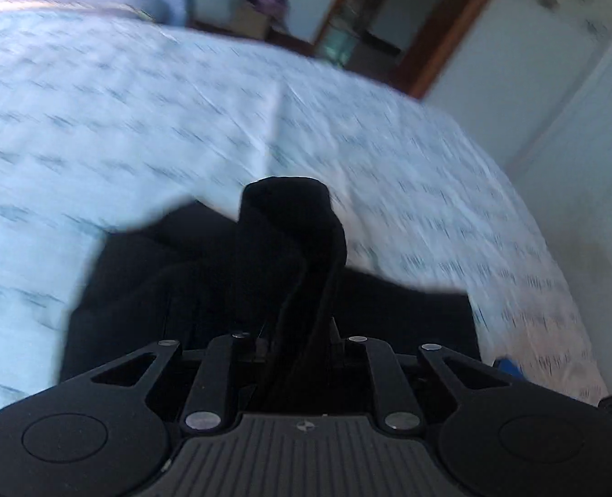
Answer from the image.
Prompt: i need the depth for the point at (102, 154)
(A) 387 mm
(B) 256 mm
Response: (B) 256 mm

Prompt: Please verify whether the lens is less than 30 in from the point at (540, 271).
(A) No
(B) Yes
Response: (B) Yes

